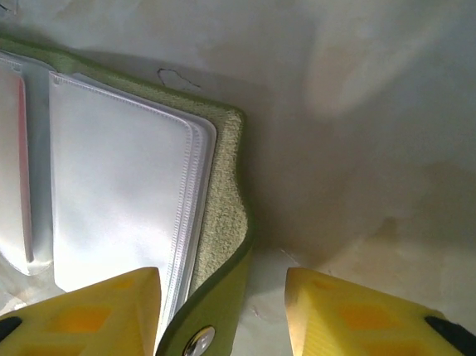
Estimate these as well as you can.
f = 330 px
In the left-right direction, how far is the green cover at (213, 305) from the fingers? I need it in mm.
Left: 3 millimetres
